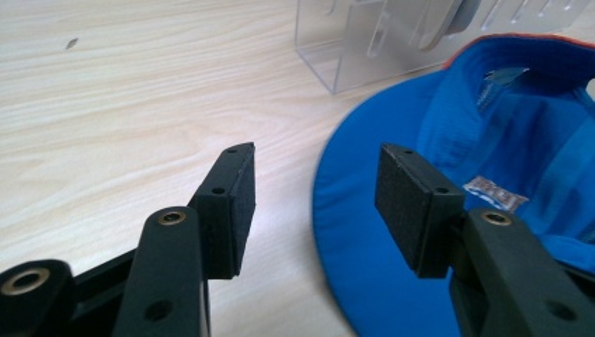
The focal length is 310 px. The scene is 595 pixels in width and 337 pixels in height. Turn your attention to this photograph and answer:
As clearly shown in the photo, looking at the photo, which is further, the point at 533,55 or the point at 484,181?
the point at 533,55

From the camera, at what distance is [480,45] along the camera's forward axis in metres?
0.207

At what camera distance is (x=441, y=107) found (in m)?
0.196

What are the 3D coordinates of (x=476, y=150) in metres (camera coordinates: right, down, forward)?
(0.117, -0.012, 0.199)

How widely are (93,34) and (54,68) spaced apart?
4.9 cm

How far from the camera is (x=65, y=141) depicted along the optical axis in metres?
0.188

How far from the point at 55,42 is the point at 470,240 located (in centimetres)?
31.8

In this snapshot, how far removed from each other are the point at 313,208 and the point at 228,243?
0.296ft

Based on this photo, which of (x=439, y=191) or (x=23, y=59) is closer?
(x=439, y=191)

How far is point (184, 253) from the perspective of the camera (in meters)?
0.061

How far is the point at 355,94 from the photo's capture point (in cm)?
23.7

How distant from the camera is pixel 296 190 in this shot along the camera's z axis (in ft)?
0.590

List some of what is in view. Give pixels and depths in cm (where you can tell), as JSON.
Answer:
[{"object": "clear stand", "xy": [365, 42]}, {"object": "blue brim", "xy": [365, 274], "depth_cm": 13.8}]

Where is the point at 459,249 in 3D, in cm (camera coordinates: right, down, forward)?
(3.9, 2.0, 7.4)

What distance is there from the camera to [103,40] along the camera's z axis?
253 mm

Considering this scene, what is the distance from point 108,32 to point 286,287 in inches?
10.26

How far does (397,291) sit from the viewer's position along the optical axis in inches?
5.31

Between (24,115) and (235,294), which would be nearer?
(235,294)
